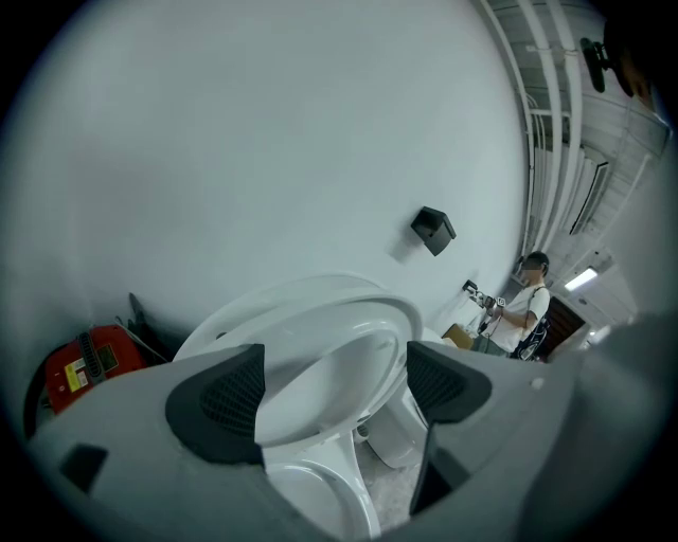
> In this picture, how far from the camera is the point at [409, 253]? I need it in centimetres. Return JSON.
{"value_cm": 67.6}
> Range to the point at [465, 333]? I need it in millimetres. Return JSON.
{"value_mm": 1847}
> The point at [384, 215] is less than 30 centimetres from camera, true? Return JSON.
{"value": false}
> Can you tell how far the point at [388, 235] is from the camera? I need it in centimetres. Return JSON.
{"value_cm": 57.1}
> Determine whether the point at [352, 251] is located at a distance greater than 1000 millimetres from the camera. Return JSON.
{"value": false}
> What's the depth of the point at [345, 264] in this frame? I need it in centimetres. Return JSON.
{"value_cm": 55.2}
